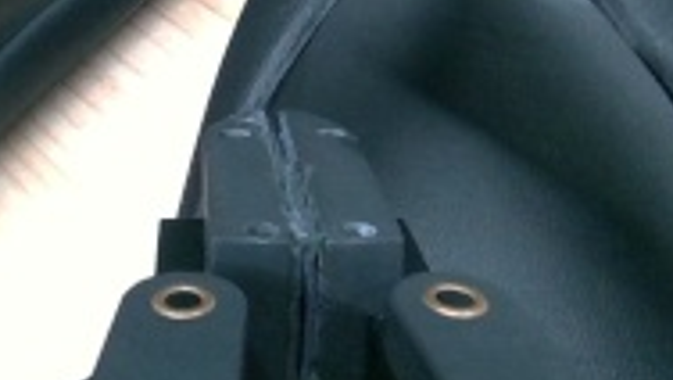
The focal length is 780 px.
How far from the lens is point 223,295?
73 millimetres

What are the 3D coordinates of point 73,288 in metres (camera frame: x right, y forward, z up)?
(-0.058, 0.167, -0.022)

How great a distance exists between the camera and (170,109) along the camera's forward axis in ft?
0.595

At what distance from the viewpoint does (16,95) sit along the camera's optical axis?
17.4cm

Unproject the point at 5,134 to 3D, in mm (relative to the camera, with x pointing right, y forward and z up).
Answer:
(-83, 184, 14)

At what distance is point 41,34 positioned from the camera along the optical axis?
17.2 cm

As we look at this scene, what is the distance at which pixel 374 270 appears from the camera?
0.081 m

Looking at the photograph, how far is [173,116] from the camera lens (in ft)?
0.592

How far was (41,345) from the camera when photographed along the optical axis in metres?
0.163

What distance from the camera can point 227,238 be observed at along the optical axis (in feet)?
0.263

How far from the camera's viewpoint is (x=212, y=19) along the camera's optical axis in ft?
0.622
